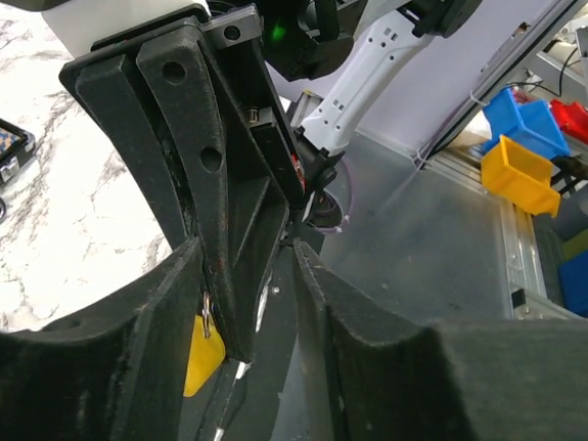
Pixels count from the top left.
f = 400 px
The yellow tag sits 4.1 cm from the gripper's fingertips.
